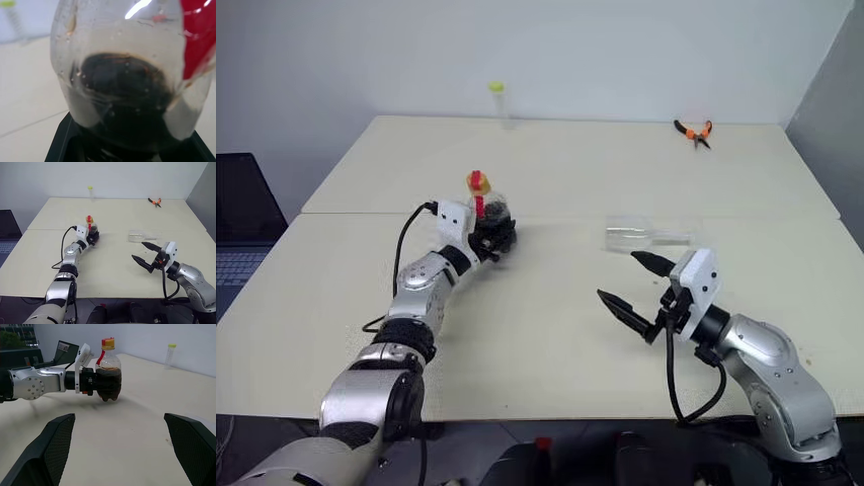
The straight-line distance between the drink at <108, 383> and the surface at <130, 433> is 5.3 inches.
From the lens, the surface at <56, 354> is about 38.8 inches away.
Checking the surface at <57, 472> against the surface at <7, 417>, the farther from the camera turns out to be the surface at <7, 417>.
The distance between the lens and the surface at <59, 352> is 37.9 inches.
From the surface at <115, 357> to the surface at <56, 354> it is 32.0 inches.
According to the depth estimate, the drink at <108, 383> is 13.2 inches from the camera.
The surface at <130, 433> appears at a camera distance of 11.1 inches.
